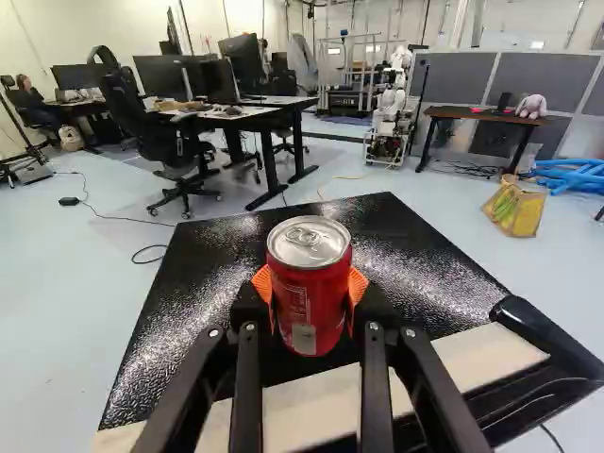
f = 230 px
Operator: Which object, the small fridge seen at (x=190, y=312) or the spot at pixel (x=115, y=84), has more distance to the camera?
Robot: The spot at pixel (x=115, y=84) is the farther one.
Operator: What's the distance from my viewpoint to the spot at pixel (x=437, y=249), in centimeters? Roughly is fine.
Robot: Depth: 36 centimeters.
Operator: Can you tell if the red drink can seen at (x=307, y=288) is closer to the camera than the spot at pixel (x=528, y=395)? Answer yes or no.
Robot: yes
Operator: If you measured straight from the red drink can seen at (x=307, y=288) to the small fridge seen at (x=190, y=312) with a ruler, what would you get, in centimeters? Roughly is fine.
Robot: That's roughly 22 centimeters.
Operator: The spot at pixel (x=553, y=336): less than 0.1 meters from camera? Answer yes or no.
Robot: no
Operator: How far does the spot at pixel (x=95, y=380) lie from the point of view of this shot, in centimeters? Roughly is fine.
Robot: That's 92 centimeters.
